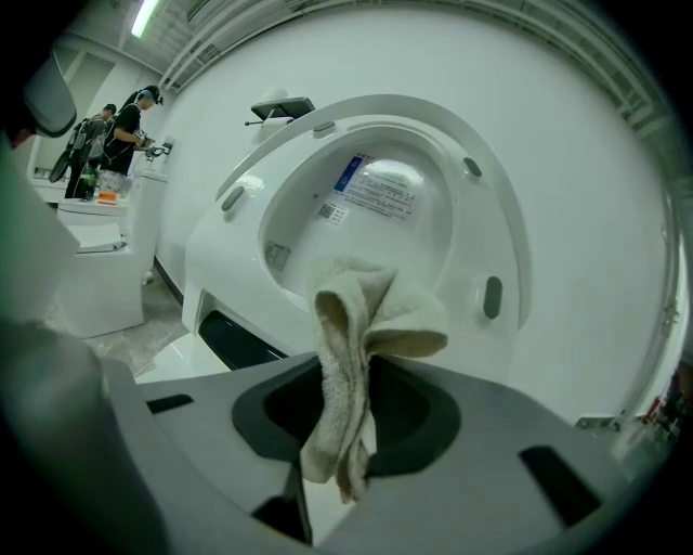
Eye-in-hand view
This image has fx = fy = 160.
The camera's distance to the cloth @ (352,359) comes out to 8.0 cm.
The camera's distance to point (270,358) comes out to 16.6 cm.
The camera's distance to the seat @ (493,229) comes out to 15.2 cm.
The camera's distance to point (288,215) comes out to 25.0 cm.
The camera's distance to point (475,252) comes out to 15.2 cm.
The camera's distance to point (373,197) comes out to 23.8 cm.
Measured from the camera, point (310,151) sits behind point (488,375) by 6.1 cm.
The camera is separated from point (487,202) by 15.6 cm.
